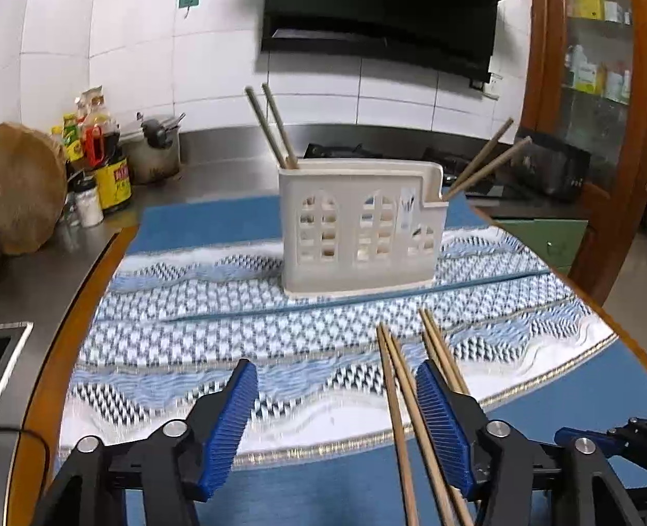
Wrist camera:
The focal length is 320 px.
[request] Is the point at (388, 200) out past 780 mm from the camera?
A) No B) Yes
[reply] A)
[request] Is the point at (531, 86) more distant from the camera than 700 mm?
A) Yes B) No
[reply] A)
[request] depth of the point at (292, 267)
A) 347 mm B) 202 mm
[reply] A)
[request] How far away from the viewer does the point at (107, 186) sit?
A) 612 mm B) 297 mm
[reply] A)
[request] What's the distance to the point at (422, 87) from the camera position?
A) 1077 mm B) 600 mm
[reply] A)
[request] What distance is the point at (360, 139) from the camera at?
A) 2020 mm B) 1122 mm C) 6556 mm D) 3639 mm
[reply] B)
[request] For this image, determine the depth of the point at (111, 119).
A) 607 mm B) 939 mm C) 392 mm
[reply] A)
